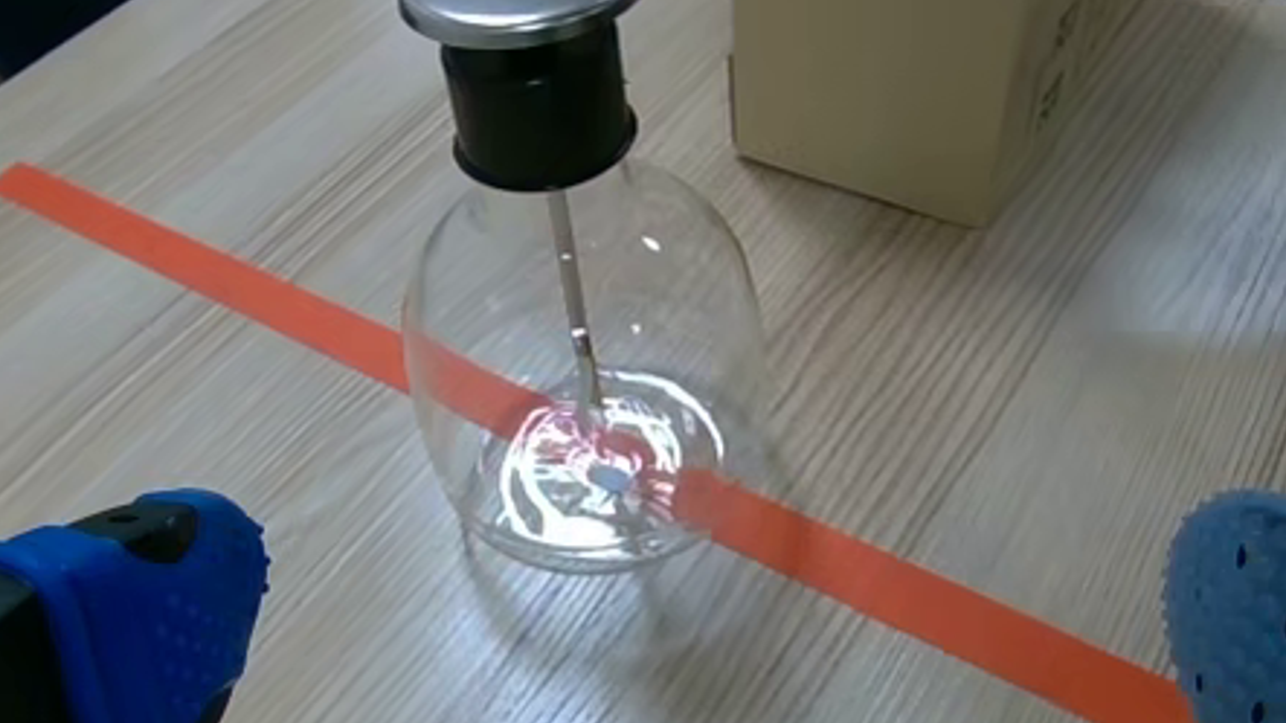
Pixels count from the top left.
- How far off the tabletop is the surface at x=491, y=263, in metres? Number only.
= 0.095
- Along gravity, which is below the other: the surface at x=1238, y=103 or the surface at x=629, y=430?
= surface at x=1238, y=103
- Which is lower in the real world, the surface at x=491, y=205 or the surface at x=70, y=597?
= surface at x=491, y=205
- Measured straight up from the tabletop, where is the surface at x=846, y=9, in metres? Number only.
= 0.067
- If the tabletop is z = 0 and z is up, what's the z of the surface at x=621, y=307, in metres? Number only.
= 0.083
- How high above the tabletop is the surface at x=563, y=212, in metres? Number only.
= 0.106
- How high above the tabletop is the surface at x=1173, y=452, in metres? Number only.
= 0.000
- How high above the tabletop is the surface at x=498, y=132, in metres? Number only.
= 0.127
